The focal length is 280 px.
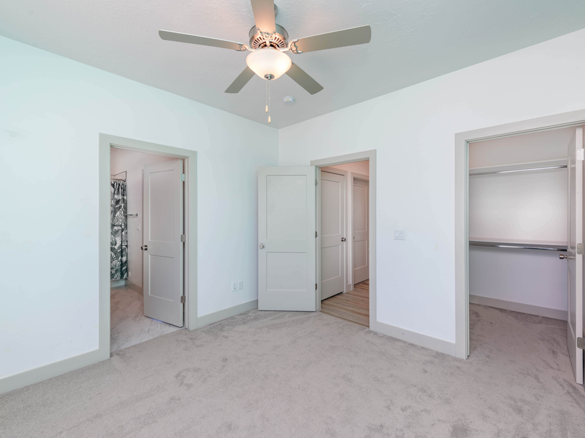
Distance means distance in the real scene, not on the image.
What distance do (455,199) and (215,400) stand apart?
2617 mm

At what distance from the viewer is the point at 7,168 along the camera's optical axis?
7.23 feet

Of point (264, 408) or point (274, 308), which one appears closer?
point (264, 408)

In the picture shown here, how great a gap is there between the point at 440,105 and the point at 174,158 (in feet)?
10.0

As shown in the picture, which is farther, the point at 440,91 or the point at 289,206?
the point at 289,206

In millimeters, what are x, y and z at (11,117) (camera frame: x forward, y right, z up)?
(2226, -2161, 786)

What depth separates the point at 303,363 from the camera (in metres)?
2.52

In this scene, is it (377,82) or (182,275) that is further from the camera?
(182,275)

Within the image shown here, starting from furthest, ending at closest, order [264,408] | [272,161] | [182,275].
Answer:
[272,161] > [182,275] > [264,408]

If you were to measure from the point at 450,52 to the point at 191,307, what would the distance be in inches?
142

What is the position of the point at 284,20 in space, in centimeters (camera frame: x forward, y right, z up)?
(195, -5, 137)

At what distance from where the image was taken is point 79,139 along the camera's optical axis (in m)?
2.54

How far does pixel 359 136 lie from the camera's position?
3.37 meters

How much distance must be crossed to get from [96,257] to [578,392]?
4027mm

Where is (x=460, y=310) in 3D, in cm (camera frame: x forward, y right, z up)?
(258, 156, -85)

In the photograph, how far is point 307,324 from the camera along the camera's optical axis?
11.3ft

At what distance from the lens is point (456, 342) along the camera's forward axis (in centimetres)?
260

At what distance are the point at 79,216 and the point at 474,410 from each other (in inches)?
135

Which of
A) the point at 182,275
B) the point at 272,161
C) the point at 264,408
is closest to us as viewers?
the point at 264,408

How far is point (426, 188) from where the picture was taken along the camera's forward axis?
2808 millimetres

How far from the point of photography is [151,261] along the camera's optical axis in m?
3.75

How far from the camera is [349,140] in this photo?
137 inches

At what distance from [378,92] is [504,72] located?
3.70ft
